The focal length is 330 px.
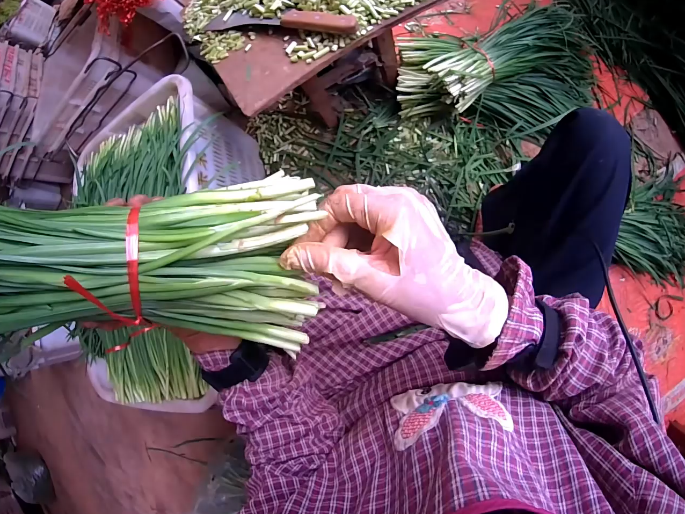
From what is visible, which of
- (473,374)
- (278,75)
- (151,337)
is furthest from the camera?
(151,337)

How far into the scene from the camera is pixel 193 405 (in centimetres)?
50.1

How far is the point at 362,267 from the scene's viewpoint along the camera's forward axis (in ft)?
0.654

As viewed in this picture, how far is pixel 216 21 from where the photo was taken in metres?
0.450

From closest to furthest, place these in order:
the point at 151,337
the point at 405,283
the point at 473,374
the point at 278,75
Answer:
the point at 405,283 < the point at 473,374 < the point at 278,75 < the point at 151,337

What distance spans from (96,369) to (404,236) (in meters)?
0.808

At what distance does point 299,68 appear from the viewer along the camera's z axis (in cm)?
41.7

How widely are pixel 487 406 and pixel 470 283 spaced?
106 mm

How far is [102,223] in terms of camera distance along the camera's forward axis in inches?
6.38

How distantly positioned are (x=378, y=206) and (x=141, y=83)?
104.9 centimetres

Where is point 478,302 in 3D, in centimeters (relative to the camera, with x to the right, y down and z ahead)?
(9.0, 2.8, 20.1)

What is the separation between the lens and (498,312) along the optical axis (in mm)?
199

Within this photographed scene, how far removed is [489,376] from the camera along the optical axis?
1.041ft

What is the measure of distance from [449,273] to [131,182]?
2.071 ft

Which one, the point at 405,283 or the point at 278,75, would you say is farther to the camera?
the point at 278,75

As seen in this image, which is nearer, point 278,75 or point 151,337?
point 278,75

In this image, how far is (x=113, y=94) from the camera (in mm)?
761

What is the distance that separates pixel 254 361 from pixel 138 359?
0.387m

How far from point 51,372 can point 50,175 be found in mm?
1290

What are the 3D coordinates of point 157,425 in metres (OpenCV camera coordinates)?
(-0.697, 0.653, 0.999)

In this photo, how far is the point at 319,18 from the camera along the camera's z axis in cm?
37.4

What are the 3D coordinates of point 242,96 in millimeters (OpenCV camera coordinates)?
(-143, -242, 433)

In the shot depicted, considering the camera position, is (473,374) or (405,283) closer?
(405,283)
